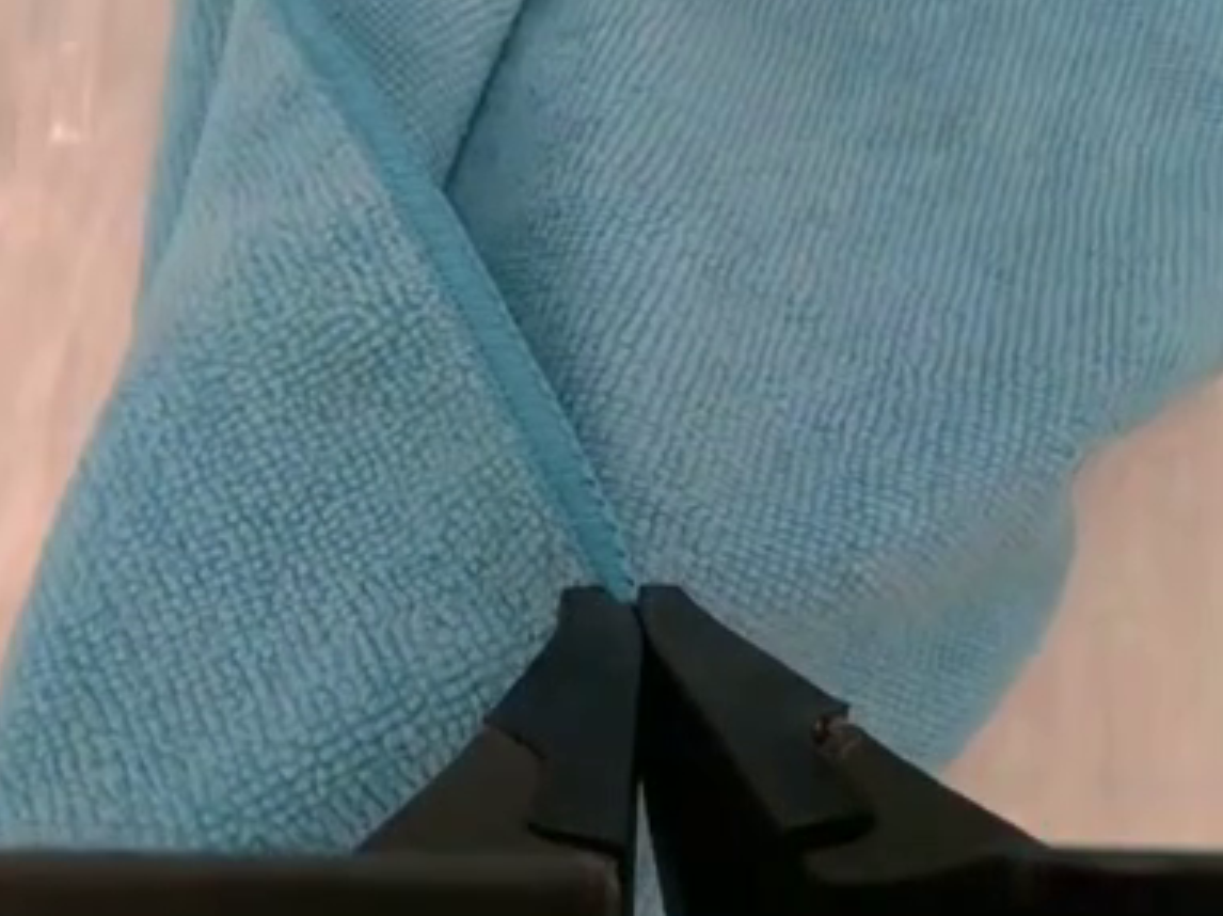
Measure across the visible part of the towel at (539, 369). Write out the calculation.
Real span ≈ 15.5 cm
Endpoints: (123, 369), (1218, 369)
Span in pixels = 1218 - 123 = 1095 px
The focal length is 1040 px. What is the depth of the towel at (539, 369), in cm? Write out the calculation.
Distance from the camera = focal length * real span / span in pixels = 1040 * 15.5 / 1095 = 14.7 cm
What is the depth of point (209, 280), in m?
0.129
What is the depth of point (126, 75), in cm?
17.6
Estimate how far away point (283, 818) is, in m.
0.109
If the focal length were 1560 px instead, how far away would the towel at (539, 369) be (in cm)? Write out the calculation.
Distance from the camera = focal length * real span / span in pixels = 1560 * 15.5 / 1095 = 22.1 cm
